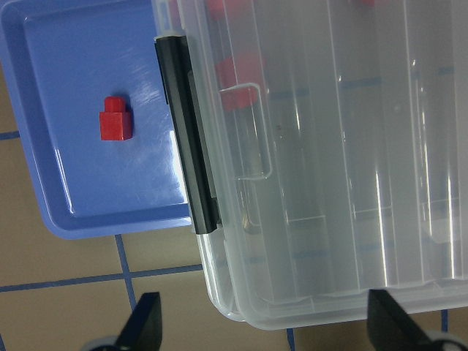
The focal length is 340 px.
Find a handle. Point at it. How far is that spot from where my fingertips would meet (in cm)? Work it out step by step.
Where the fingertips would meet: pixel (262, 298), depth ~ 16.0 cm
Handle: pixel (172, 53), depth ~ 28.2 cm
Ahead = object depth - fingertip depth = 28.2 - 16.0 = 12.2 cm
Right of the fingertips ~ -6.5 cm
Down from the fingertips ~ -16.0 cm
Straight-line distance = sqrt(ahead**2 + right**2 + down**2) = sqrt(12.2**2 + (-6.5)**2 + (-16.0)**2) = 21.1 cm
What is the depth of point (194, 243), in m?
0.508
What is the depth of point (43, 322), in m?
0.550
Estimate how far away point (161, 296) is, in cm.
53.0
